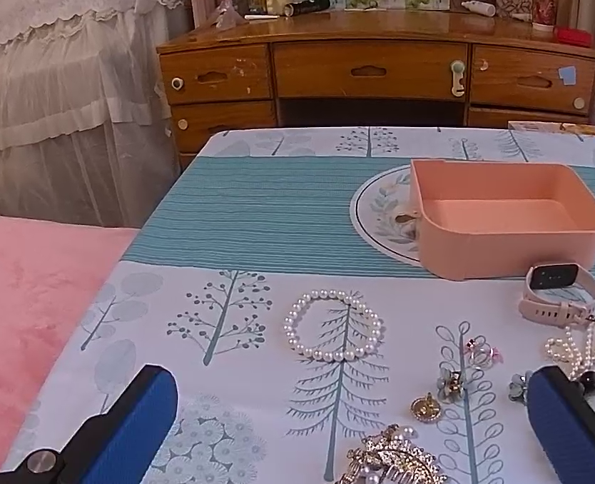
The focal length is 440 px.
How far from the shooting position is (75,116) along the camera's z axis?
3.864ft

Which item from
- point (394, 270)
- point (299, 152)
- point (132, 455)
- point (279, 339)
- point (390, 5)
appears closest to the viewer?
point (132, 455)

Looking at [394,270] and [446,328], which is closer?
[446,328]

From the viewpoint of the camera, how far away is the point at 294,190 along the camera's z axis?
1.628 ft

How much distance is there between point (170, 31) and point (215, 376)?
4.166 ft

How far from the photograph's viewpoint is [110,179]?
1.291m

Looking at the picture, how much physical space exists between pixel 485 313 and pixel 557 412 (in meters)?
0.241

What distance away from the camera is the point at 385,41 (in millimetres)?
964

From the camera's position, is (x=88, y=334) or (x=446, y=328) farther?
(x=88, y=334)

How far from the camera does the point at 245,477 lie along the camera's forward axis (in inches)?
9.20

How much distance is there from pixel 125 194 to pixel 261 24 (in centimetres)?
65.5

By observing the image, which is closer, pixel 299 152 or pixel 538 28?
pixel 299 152

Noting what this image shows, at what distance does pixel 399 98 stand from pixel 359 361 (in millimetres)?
893

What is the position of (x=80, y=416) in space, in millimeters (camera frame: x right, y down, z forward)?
(-163, 127, 277)

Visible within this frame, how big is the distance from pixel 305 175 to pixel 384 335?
266mm

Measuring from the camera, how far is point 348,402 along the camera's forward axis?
10.61 inches

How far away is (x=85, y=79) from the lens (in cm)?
111.0

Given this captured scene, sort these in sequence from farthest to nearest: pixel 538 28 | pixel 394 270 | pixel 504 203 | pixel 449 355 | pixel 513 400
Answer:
pixel 538 28 > pixel 504 203 > pixel 394 270 > pixel 449 355 > pixel 513 400

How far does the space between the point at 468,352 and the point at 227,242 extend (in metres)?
0.251

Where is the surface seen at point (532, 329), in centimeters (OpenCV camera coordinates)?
(17.5, 6.7, 29.2)

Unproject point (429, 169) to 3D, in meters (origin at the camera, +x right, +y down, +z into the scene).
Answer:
(0.134, -0.074, 0.427)

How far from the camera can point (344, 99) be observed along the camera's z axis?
42.85 inches

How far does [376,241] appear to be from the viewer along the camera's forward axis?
405mm
